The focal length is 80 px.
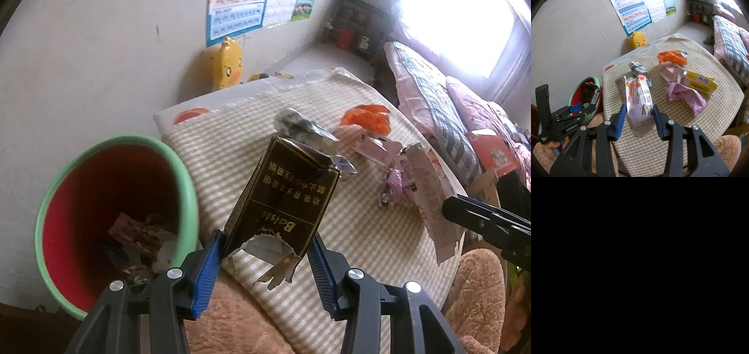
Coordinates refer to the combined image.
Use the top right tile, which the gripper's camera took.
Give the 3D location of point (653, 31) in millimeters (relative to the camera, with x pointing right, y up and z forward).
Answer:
(173, 658, 861)

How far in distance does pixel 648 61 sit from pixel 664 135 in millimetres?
329

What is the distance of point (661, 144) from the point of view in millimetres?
185

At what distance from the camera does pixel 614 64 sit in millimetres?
419

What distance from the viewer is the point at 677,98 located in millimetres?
223

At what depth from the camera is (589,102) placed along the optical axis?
7.55 inches

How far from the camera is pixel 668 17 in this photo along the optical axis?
0.892 metres

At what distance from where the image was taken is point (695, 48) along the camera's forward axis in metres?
0.317

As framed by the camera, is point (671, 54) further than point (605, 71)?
No

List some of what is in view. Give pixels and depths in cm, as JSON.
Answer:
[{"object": "paper wrapper", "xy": [638, 103], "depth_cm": 11.6}]

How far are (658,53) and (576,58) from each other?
1.789 feet

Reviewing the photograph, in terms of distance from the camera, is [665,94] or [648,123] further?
[665,94]

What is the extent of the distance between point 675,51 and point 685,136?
0.266 m

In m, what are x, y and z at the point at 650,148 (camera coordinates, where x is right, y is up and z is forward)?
(0.031, -0.178, 0.187)

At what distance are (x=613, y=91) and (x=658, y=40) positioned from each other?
0.361 metres

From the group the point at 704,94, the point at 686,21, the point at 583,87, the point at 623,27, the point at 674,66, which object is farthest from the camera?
the point at 686,21

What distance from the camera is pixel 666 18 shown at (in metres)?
0.880

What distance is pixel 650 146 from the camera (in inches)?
7.49
